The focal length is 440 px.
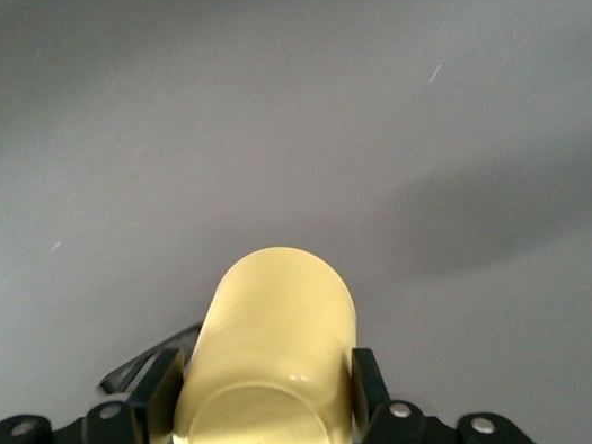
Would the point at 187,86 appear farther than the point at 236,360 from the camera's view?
Yes

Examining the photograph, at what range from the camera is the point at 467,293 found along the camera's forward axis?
35.7 centimetres

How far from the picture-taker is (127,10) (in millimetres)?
327

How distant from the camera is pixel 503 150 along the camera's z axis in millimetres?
320

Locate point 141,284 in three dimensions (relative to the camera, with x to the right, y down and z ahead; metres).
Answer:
(-0.142, 0.057, 0.396)

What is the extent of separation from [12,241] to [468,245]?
0.406m

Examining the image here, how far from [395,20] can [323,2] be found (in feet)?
0.172

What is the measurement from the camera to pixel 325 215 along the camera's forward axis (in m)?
0.354

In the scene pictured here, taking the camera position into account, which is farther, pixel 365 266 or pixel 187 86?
pixel 365 266

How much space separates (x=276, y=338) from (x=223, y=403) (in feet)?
0.084

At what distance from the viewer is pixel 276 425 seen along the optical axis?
0.130 meters

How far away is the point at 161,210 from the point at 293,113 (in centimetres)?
14.0

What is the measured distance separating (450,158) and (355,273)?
118 millimetres

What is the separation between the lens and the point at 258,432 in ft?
0.430

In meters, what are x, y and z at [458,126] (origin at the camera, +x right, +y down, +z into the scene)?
(0.118, -0.069, 0.320)

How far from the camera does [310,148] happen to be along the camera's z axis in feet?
1.114

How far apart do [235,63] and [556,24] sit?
223 millimetres

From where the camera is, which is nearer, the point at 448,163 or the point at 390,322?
the point at 448,163

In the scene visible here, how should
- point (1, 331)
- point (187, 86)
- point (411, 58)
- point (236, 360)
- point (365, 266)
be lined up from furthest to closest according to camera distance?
point (1, 331)
point (365, 266)
point (187, 86)
point (411, 58)
point (236, 360)

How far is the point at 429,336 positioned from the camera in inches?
14.66

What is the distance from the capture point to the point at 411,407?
0.116 metres

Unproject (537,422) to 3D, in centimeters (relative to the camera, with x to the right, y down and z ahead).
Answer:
(21.0, 17.5, 38.2)

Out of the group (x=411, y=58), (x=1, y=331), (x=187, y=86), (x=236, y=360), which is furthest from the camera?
(x=1, y=331)
